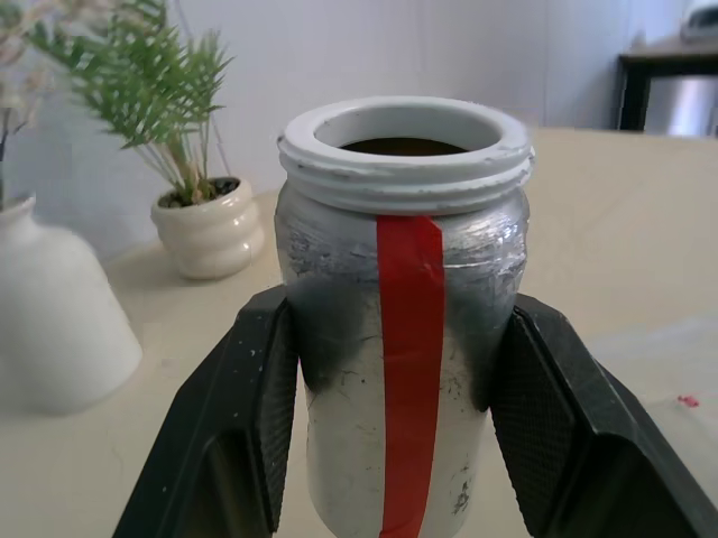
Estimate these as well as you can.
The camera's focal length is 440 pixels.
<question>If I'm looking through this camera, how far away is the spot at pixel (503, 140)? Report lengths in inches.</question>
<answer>Approx. 2.7 inches</answer>
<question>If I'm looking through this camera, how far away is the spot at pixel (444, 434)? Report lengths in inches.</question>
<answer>Approx. 3.2 inches</answer>
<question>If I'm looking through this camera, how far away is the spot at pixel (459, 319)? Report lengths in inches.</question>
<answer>Approx. 2.7 inches</answer>
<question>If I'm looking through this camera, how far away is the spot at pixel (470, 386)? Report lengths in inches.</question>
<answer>Approx. 3.0 inches</answer>
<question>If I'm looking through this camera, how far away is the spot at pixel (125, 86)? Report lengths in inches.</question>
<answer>Approx. 14.4 inches</answer>
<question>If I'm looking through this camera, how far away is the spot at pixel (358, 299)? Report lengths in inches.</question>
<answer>Approx. 2.6 inches</answer>
